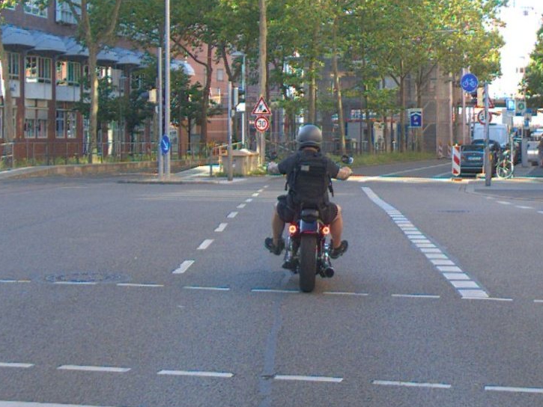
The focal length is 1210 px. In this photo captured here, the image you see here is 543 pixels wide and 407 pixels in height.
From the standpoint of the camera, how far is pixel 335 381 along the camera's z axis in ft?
25.0

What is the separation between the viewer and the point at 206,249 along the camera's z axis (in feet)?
53.3

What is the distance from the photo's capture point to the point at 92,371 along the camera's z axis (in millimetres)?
8046

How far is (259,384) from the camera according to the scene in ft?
25.1

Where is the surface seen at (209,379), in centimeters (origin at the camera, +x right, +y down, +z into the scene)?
(-39, 105, 772)

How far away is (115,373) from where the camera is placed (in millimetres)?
7896

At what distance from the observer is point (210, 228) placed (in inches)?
768

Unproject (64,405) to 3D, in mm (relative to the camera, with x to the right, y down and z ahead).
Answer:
(-1172, 1089, 7047)

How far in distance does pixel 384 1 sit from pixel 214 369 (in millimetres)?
71375

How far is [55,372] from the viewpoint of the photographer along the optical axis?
7995mm

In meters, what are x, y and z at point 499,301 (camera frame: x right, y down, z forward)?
(2.13, 0.88, 11.27)

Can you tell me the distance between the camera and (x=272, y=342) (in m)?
9.10

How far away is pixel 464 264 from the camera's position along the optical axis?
1436cm
